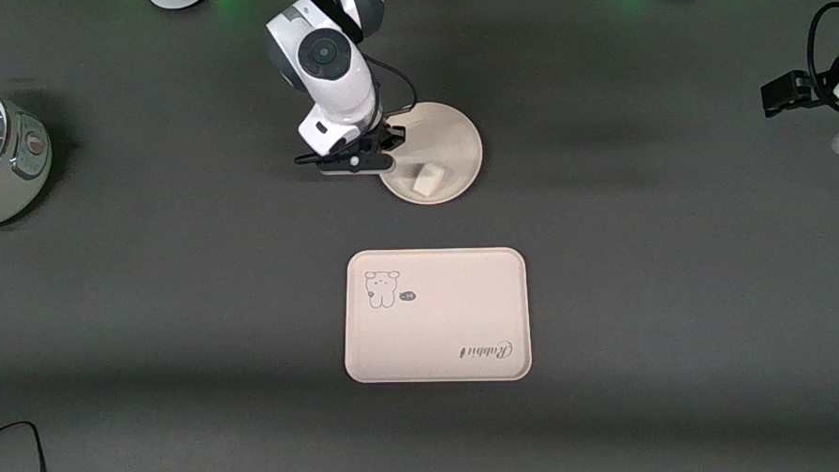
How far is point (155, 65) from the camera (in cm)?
122.4
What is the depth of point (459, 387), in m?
0.982
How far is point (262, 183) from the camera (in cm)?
112.6
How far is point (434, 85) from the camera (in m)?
1.180
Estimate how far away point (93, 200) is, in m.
1.128
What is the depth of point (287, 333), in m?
1.029
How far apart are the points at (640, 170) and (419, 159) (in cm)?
40.1
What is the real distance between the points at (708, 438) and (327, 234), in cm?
69.5
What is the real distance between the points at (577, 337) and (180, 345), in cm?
66.3
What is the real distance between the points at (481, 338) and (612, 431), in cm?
24.4
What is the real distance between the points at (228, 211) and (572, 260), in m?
0.617
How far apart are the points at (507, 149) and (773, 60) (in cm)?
54.3
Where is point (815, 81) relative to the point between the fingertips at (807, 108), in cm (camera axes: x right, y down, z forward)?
-5.4, -1.7, -9.5
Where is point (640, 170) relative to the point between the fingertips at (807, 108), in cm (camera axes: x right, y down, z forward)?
-6.2, 7.0, 36.9
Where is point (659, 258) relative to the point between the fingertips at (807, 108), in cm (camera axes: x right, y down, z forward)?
-5.3, 22.0, 30.8
